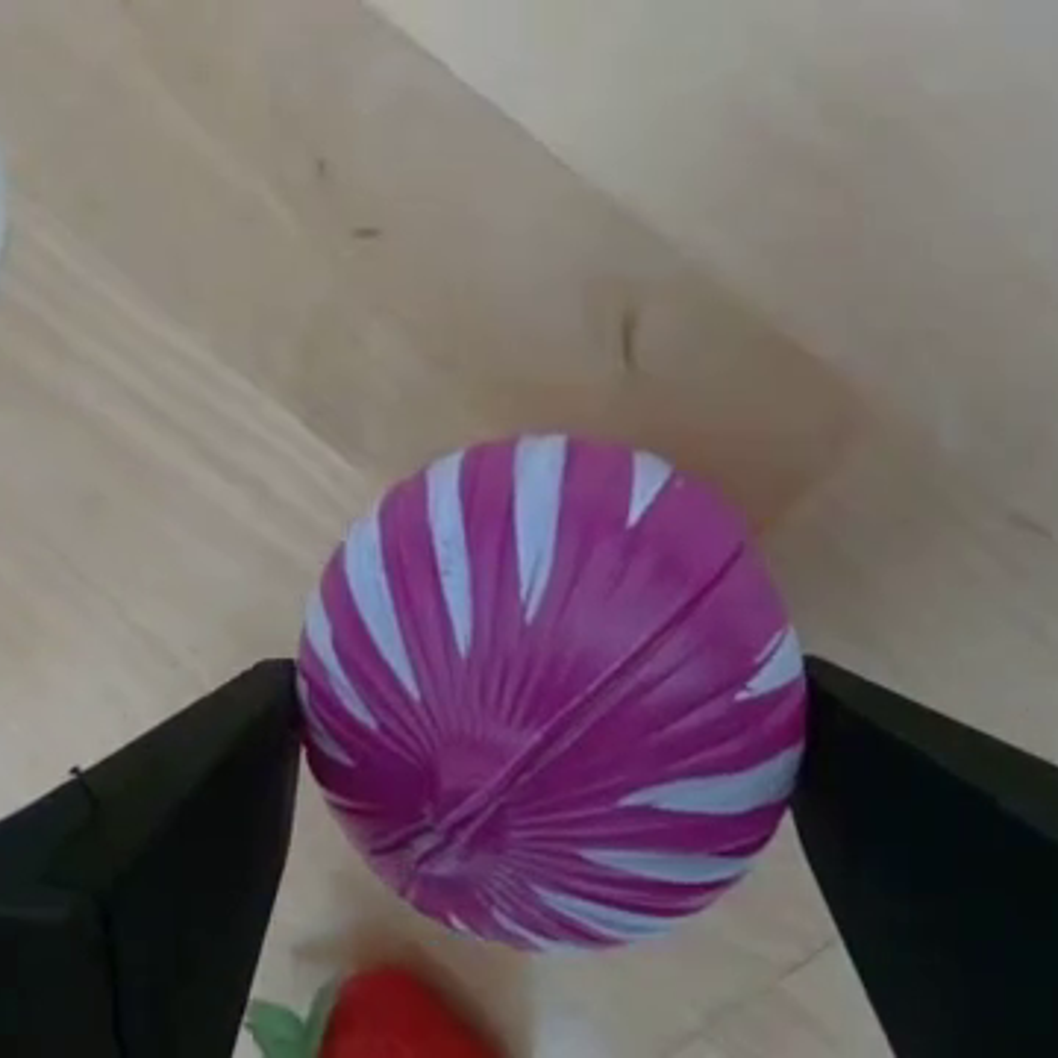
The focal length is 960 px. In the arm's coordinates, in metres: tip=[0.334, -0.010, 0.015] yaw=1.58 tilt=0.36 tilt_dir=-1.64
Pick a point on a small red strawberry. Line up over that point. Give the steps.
Small red strawberry: pixel (386, 1015)
Where the gripper would land: (535, 697)
Error right in the picture ≈ -0.024 m
Error up in the picture ≈ -0.064 m
Picture right, in the arm's axes = (cos(yaw), sin(yaw)) = (cos(1.58), sin(1.58)) = (-0.009, 1.000)
Picture up, in the arm's axes = (-sin(yaw), cos(yaw)) = (-1.000, -0.009)
Move = error right × picture right + error up × picture up = -0.024 × (-0.009, 1.000) + (-0.064) × (-1.000, -0.009) = (0.064, -0.023) m
Target = tip + move = (0.334, -0.010) + (0.064, -0.023) = (0.398, -0.033) m
Distance to move = √(0.064² + (-0.023)²) = 0.068 m
Lined up before the move (within 0.02 m)? 0.068 ≥ 0.02, so no
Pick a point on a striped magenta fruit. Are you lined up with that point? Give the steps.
Striped magenta fruit: pixel (553, 689)
Where the gripper would land: (535, 697)
Error right in the picture ≈ 0.006 m
Error up in the picture ≈ 0.011 m
Picture right, in the arm's axes = (cos(yaw), sin(yaw)) = (cos(1.58), sin(1.58)) = (-0.009, 1.000)
Picture up, in the arm's axes = (-sin(yaw), cos(yaw)) = (-1.000, -0.009)
Move = error right × picture right + error up × picture up = 0.006 × (-0.009, 1.000) + 0.011 × (-1.000, -0.009) = (-0.011, 0.006) m
Target = tip + move = (0.334, -0.010) + (-0.011, 0.006) = (0.323, -0.004) m
Distance to move = √((-0.011)² + 0.006²) = 0.013 m
Lined up (within 0.02 m)? 0.013 < 0.02, so yes
